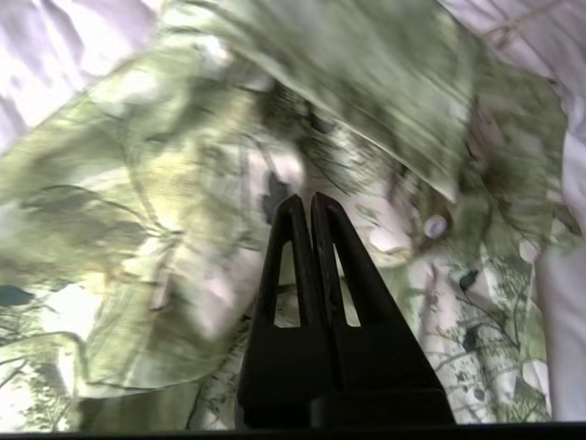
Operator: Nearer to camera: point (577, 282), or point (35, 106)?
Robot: Point (35, 106)
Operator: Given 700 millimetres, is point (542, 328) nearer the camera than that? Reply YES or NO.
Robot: YES
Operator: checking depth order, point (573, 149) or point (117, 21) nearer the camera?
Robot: Point (117, 21)
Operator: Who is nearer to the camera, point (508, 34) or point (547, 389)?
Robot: Point (547, 389)
